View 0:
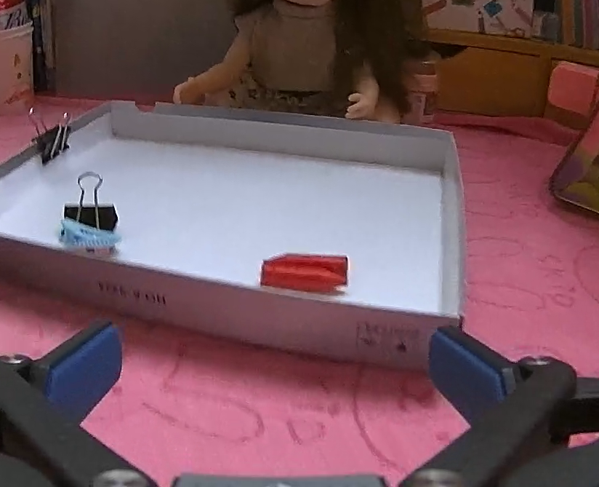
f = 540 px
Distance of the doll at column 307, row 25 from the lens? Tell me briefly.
Depth: 446 mm.
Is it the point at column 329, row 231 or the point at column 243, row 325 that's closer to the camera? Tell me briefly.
The point at column 243, row 325 is closer.
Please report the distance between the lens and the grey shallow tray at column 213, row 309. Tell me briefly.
Approximately 244 mm.
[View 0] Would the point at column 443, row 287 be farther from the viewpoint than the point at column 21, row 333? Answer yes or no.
Yes
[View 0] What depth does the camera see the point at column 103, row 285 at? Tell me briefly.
254 mm, roughly.
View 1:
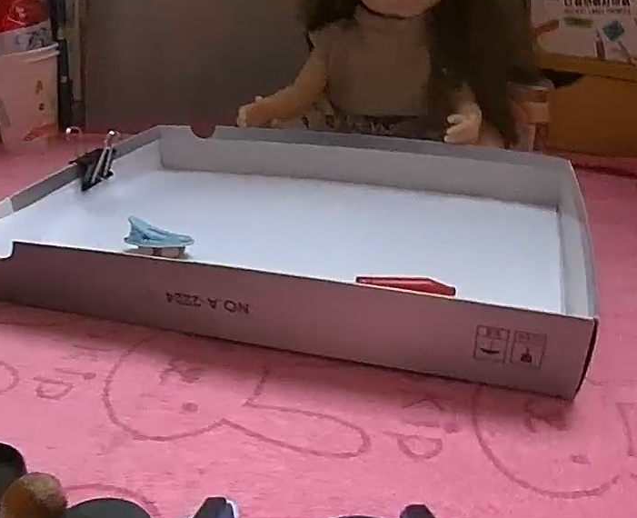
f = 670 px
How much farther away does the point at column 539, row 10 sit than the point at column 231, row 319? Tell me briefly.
That's about 255 mm.
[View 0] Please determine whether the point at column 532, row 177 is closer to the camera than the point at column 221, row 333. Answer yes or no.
No
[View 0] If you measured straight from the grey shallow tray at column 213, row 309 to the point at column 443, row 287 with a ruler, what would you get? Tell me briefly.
Just about 127 mm.
